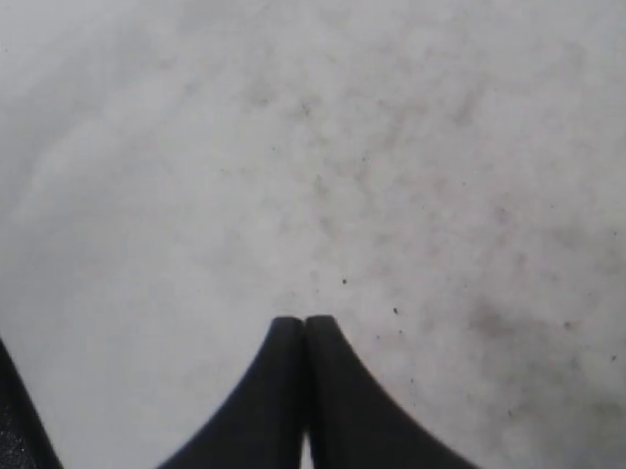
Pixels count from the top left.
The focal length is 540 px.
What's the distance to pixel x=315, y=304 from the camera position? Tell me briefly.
Measured from the camera, pixel x=315, y=304 is 28.1 centimetres away.
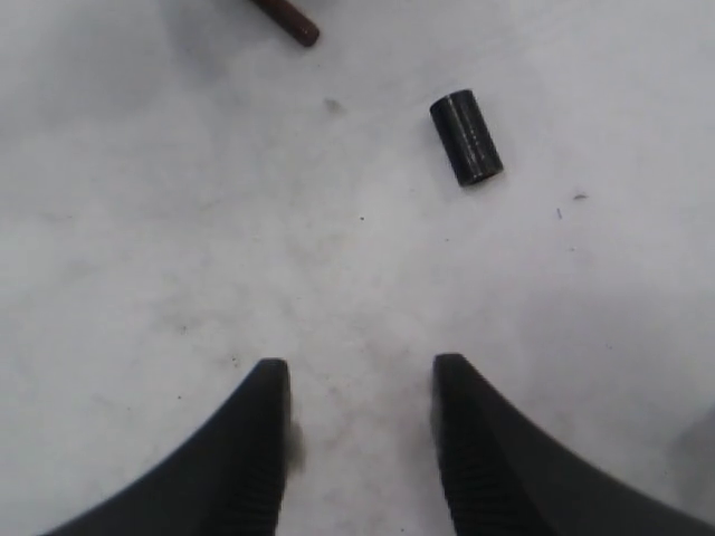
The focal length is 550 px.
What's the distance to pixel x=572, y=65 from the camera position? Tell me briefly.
Measured from the camera, pixel x=572, y=65 is 21.6 centimetres away.
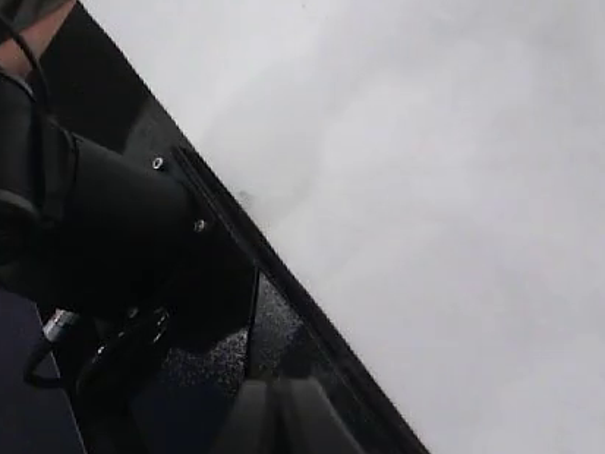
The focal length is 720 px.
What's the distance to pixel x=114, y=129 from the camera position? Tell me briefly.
Measured from the camera, pixel x=114, y=129 is 54.5 centimetres away.
